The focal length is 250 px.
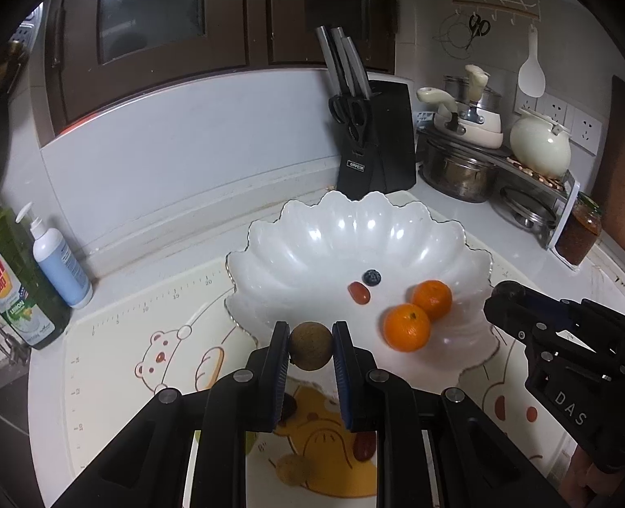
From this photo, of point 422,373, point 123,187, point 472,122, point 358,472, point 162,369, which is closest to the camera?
point 358,472

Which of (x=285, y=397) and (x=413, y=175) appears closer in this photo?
(x=285, y=397)

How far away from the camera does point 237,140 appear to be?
14.67 inches

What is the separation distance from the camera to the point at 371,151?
40.1cm

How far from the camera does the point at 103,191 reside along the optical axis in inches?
10.89

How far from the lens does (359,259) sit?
332mm

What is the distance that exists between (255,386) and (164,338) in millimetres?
240

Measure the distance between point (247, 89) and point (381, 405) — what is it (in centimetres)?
42.6

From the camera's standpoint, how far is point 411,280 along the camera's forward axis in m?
0.301

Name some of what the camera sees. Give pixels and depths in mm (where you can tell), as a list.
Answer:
- mat (122,355): 219 mm
- dark fruit (288,408)
- blueberry (371,277): 289 mm
- white scalloped bowl (313,249): 329 mm
- small red fruit (359,293): 273 mm
- brown fruit (293,469): 134 mm

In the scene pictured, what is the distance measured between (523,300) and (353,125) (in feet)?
1.226

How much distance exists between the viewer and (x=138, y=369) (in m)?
0.209

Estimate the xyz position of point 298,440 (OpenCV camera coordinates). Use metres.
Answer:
(-0.011, 0.157, 0.169)

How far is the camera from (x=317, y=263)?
0.323m

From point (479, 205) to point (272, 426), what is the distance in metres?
0.614

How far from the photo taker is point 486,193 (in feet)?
1.573

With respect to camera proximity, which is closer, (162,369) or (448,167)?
(162,369)

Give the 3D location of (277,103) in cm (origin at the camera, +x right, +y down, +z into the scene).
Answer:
(-5.9, -25.8, 37.1)
